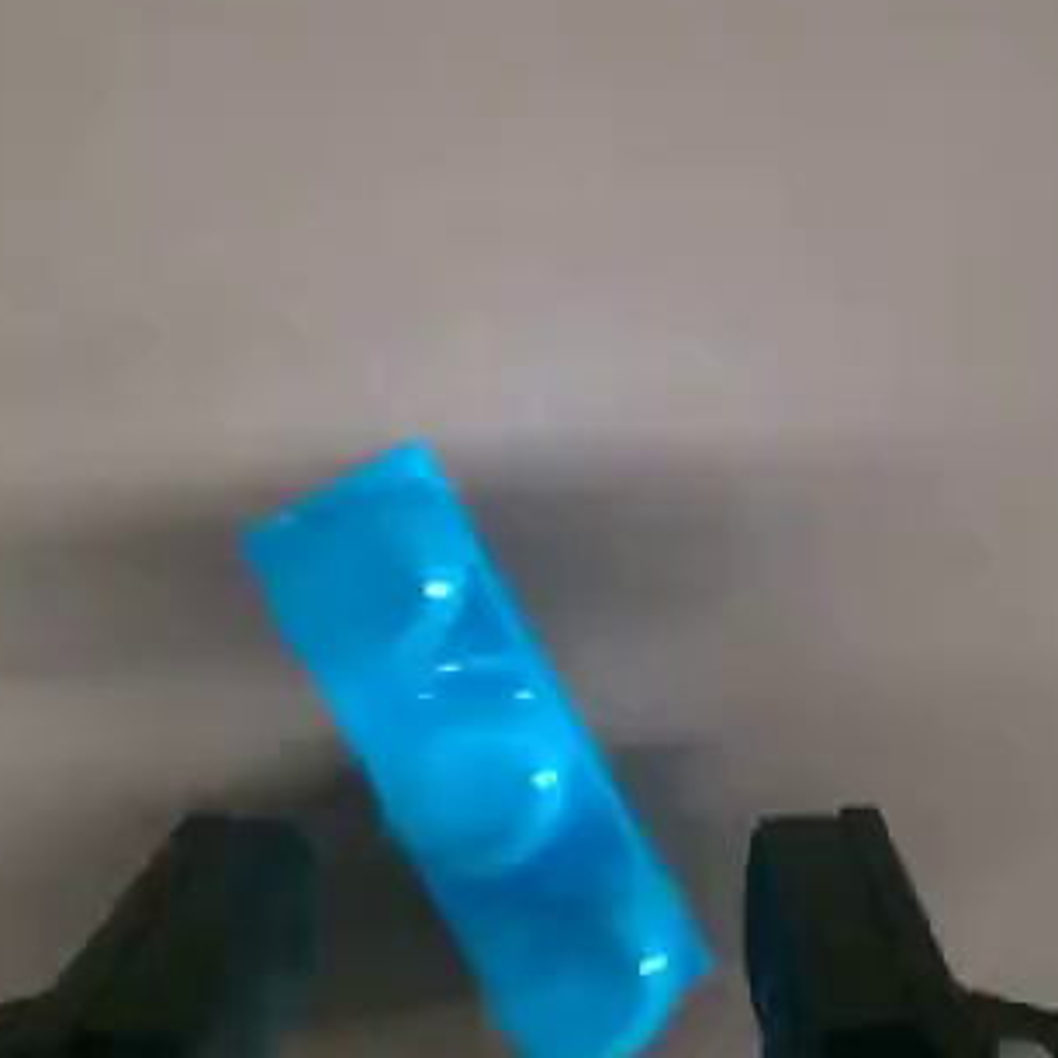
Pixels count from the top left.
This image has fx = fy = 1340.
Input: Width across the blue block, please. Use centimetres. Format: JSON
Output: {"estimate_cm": 3.2}
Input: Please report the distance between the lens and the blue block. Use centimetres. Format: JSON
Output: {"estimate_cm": 18.7}
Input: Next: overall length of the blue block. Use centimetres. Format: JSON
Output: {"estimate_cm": 9.3}
